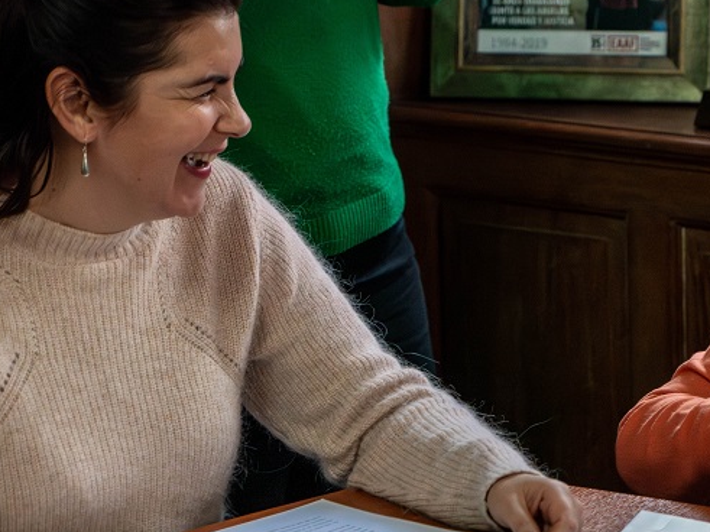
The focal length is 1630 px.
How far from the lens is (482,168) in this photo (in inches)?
113

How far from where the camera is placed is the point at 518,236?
9.46 ft

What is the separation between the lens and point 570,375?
2.87 m

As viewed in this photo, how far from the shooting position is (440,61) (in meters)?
3.00

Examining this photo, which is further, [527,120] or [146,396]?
[527,120]

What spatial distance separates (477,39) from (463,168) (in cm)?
26

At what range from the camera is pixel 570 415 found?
9.46 feet

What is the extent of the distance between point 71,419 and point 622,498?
0.52m

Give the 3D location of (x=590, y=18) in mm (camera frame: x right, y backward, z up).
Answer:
(427, -2919, 451)

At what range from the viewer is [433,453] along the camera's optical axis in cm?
157

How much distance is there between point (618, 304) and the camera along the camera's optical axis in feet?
9.12

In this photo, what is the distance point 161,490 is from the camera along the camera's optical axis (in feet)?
5.17

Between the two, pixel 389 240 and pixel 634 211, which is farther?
pixel 634 211

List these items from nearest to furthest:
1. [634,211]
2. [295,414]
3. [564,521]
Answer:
[564,521] → [295,414] → [634,211]

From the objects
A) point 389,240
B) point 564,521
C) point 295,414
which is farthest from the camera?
point 389,240

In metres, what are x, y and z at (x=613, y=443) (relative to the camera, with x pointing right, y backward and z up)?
(0.46, -2.89, -0.32)

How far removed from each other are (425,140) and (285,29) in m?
0.91

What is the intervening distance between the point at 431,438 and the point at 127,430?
29cm

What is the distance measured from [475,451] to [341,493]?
16 centimetres

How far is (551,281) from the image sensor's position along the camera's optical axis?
2.86 metres

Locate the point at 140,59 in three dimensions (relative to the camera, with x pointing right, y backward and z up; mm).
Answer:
(-200, -1533, 193)

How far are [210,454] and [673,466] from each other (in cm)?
50

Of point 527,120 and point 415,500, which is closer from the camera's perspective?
point 415,500
